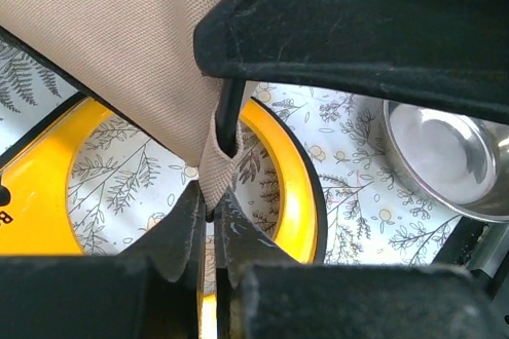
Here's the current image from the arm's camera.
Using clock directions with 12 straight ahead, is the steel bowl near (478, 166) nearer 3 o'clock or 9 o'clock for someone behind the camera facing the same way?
3 o'clock
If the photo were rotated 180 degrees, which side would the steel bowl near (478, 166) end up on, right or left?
left
